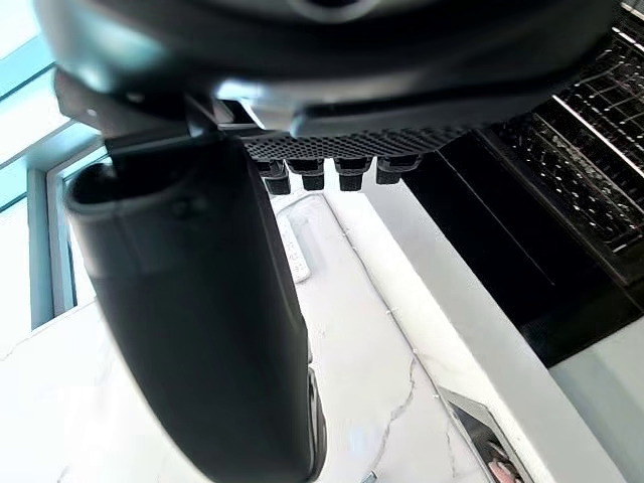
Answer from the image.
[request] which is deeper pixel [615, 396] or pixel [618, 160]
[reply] pixel [618, 160]
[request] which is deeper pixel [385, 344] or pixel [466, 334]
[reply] pixel [385, 344]
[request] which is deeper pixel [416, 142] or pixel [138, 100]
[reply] pixel [416, 142]
